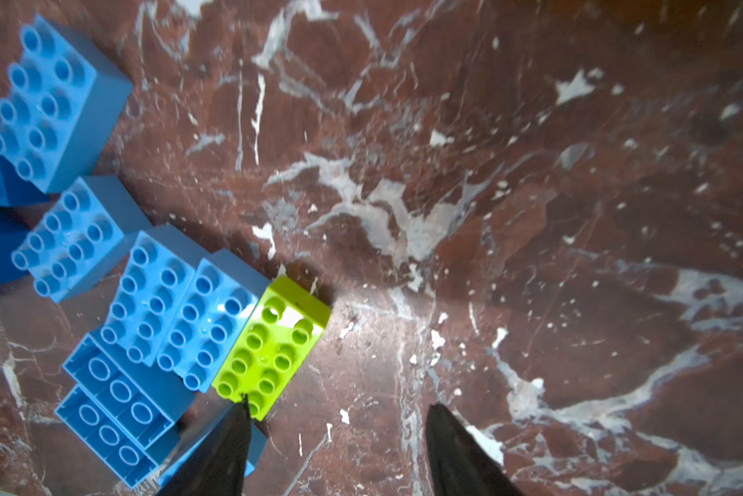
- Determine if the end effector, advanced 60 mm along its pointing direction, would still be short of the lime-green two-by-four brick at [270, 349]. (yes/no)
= no
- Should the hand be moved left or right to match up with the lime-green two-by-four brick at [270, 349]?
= left
